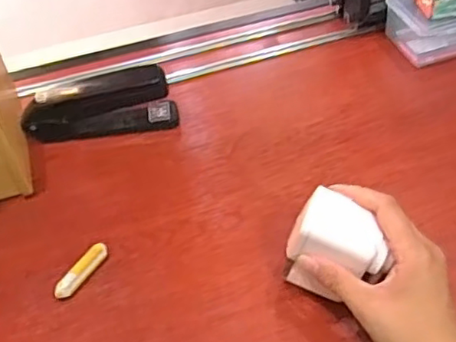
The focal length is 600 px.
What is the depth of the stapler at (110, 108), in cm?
63.5
